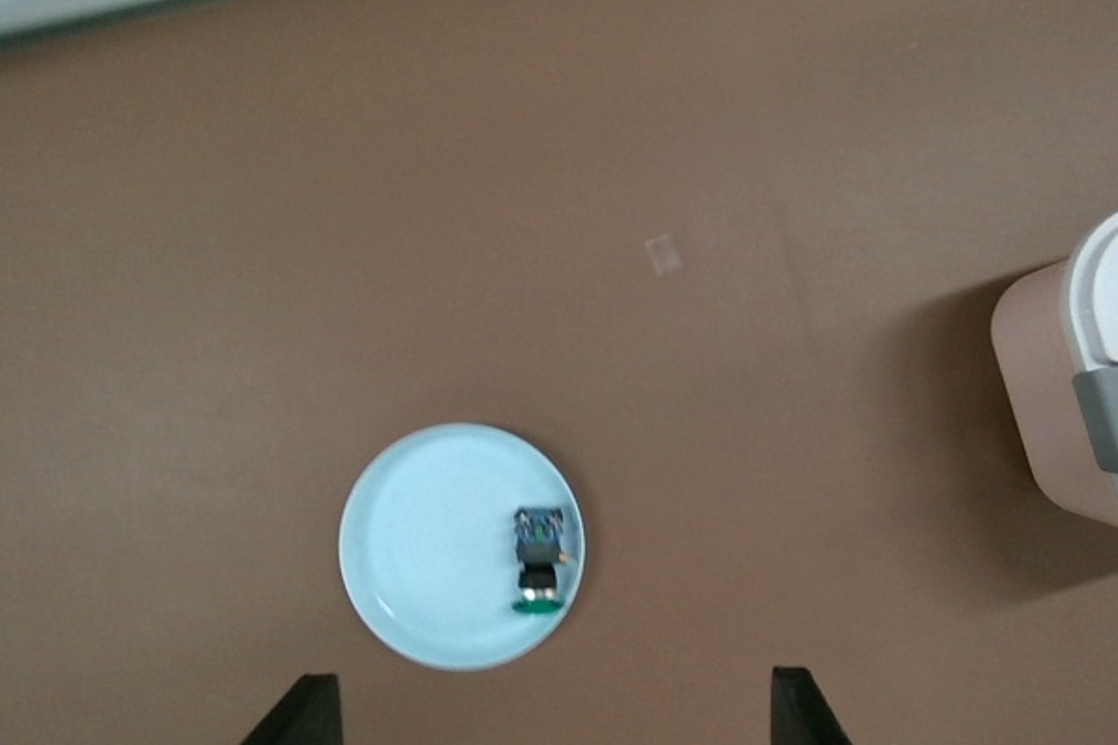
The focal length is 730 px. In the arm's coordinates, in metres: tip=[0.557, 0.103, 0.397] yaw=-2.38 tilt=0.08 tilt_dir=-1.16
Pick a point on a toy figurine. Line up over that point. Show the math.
Toy figurine: pixel (543, 562)
Spot straight below the gripper: (580, 480)
Gap right in the image ≈ -0.029 m
Gap up in the image ≈ -0.057 m
Image right, in the arm's axes = (cos(yaw), sin(yaw)) = (cos(-2.38), sin(-2.38)) = (-0.724, -0.690)
Image up, in the arm's axes = (-sin(yaw), cos(yaw)) = (0.690, -0.724)
Move = gap right × image right + gap up × image up = -0.029 × (-0.724, -0.690) + (-0.057) × (0.690, -0.724) = (-0.018, 0.061) m
Goal = tip + move = (0.557, 0.103) + (-0.018, 0.061) = (0.539, 0.164) m
Distance to move = √((-0.018)² + 0.061²) = 0.064 m
Lined up to begin with (within 0.02 m)? 0.064 ≥ 0.02, so no
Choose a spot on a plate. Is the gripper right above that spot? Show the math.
Plate: pixel (423, 550)
Spot straight below the gripper: (580, 480)
Gap right in the image ≈ -0.123 m
Gap up in the image ≈ -0.051 m
Image right, in the arm's axes = (cos(yaw), sin(yaw)) = (cos(-2.38), sin(-2.38)) = (-0.724, -0.690)
Image up, in the arm's axes = (-sin(yaw), cos(yaw)) = (0.690, -0.724)
Move = gap right × image right + gap up × image up = -0.123 × (-0.724, -0.690) + (-0.051) × (0.690, -0.724) = (0.054, 0.122) m
Goal = tip + move = (0.557, 0.103) + (0.054, 0.122) = (0.611, 0.225) m
Distance to move = √(0.054² + 0.122²) = 0.133 m
Lined up (within 0.02 m)? 0.133 ≥ 0.02, so no
